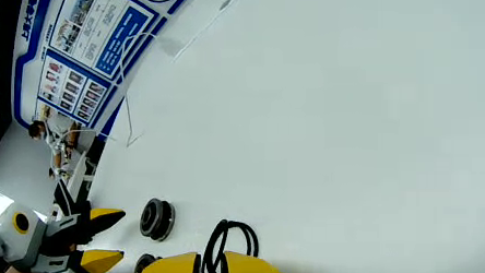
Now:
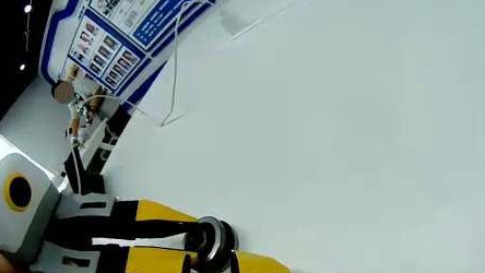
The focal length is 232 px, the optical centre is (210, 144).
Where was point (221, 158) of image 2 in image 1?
[164, 160]
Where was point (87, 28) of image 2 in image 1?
[52, 68]
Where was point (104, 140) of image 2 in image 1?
[86, 172]
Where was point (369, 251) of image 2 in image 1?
[244, 196]
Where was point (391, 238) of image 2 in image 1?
[257, 184]
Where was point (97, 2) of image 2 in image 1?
[57, 41]
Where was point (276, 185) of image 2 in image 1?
[194, 168]
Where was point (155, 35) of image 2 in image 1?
[117, 63]
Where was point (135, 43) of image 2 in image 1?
[99, 73]
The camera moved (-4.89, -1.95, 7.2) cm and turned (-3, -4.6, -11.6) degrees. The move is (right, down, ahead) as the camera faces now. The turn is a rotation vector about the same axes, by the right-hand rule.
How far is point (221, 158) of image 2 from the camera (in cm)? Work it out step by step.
Same point in image 1: (164, 160)
Lens distortion: small
Corrected for the turn = (164, 160) rotated by (3, 4.6, 11.6) degrees = (182, 140)
Disparity in x = 182 - 221 = -39 px
Pixels from centre = 182 - 210 = -28 px
Depth = (focal length * move right - pixels from centre * move ahead) / disparity = (232 * (-4.89) - (-28) * 7.2) / (-39) = (-1134.48 - (-201.6)) / (-39) = -932.88 / (-39) = 23.9 cm
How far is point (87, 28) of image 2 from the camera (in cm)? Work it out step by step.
Same point in image 1: (52, 68)
Lens distortion: too large to triangulate
Estimated depth ~ 250.2 cm
